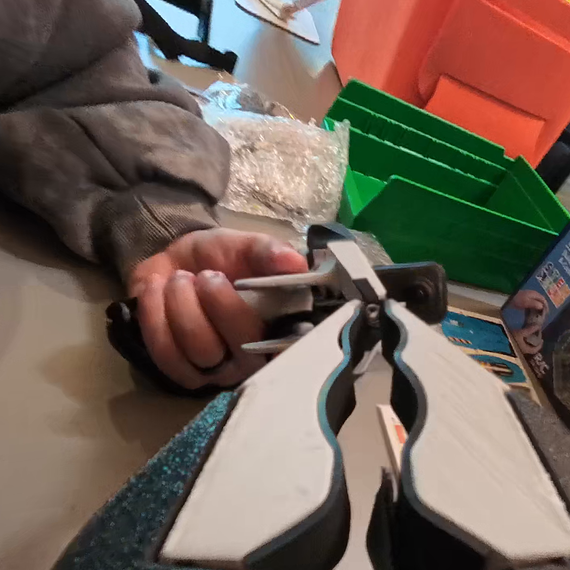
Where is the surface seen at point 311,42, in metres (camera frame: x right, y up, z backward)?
(0.066, 0.463, -0.947)

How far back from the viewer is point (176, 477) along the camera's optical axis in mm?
77

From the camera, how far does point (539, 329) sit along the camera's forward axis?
42.1 cm

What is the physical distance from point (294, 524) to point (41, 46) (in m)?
0.352

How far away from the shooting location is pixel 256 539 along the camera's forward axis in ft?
0.206

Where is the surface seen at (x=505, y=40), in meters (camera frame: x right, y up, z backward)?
(0.265, 0.288, -0.526)

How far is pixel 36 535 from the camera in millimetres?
215

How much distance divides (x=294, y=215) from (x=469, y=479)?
0.410 meters

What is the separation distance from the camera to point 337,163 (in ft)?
1.535

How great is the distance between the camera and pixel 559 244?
0.411 m

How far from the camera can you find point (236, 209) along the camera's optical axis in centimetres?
45.6

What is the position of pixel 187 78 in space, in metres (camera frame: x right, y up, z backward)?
(-0.109, 0.246, -0.623)

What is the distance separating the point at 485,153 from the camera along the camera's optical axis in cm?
60.7

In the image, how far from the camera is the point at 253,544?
0.204ft

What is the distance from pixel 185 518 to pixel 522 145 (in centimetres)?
70.7

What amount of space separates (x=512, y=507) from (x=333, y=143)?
1.487 ft
